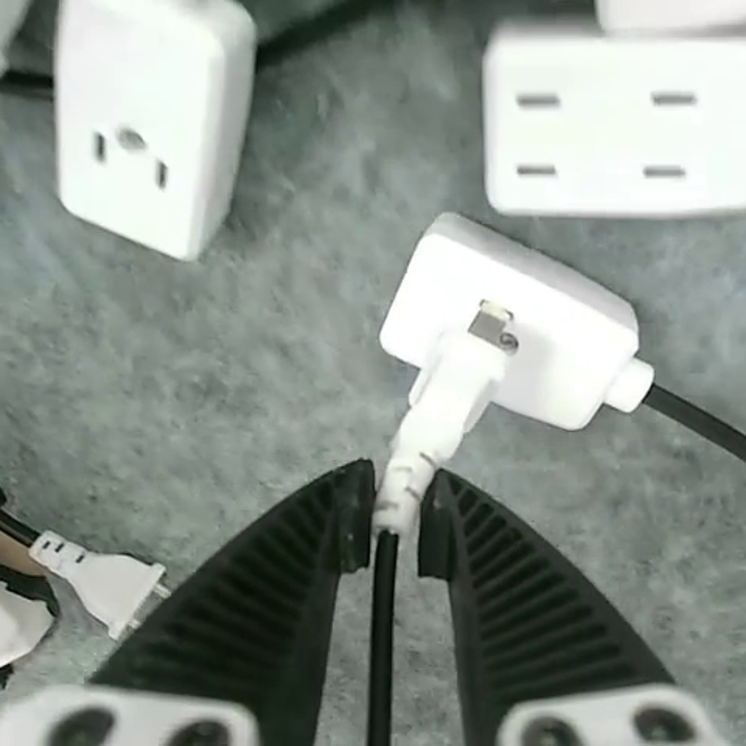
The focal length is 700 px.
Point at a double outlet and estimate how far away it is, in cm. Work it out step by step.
Location: (642, 117)
Edges: (653, 218), (656, 38)
Apparent span = sqrt((656 - 653)^2 + (218 - 38)^2) = 180 px
Physical span: about 3.2 cm
Distance = focal length * physical span / apparent span = 700 * 3.2 / 180 = 12.4 cm
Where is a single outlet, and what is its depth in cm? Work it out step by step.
Location: (151, 123)
Edges: (55, 130), (244, 130)
Apparent span = 244 - 55 = 189 px
Physical span: about 3.7 cm
Distance = focal length * physical span / apparent span = 700 * 3.7 / 189 = 13.7 cm
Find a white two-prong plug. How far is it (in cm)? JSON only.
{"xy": [440, 412], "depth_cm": 13.3}
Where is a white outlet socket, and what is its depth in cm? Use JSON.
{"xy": [518, 333], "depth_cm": 15.3}
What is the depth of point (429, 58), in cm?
14.4
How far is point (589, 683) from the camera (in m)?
0.083
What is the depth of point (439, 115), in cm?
14.9
